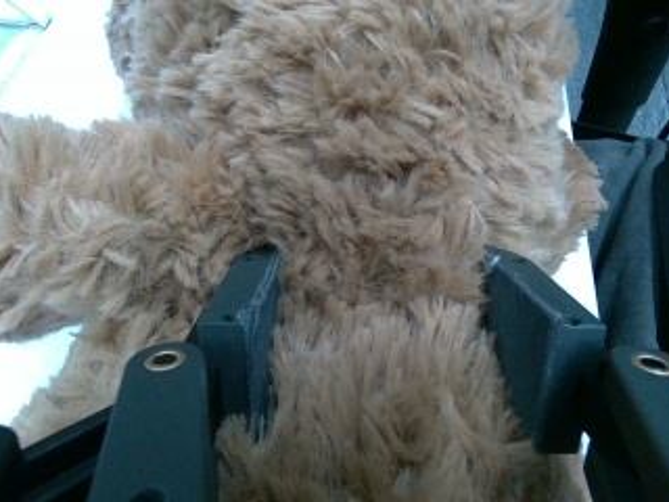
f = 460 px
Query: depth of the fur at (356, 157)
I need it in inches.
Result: About 4.1 inches from the camera.
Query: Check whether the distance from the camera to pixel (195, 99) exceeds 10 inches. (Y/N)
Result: N.
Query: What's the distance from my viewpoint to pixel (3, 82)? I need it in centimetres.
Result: Roughly 24.3 centimetres from the viewpoint.
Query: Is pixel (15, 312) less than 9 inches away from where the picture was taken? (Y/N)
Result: Y.
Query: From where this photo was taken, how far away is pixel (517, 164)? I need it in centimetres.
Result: The depth is 11.2 centimetres.
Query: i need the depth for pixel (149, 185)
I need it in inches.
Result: Pixel (149, 185) sits about 4.5 inches away.
